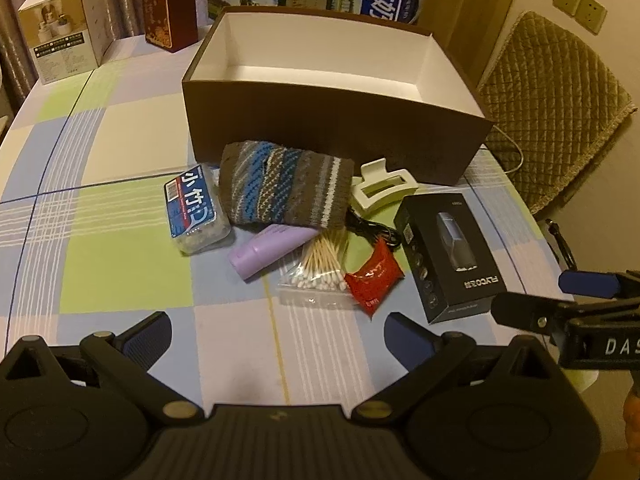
Q1. With sorted(objs, key=lambda o: o.x), would the floss pick box near (194,210) appear before or after a detection at the image's centre column?
A1. Before

Q2. Would tapping the floss pick box near (194,210) from the right move it closer to the middle of the image?
A2. No

Q3. The black FLYCO box near (449,255) would end up on which side, right or left, if the picture were turned through 360°?
A3. Right

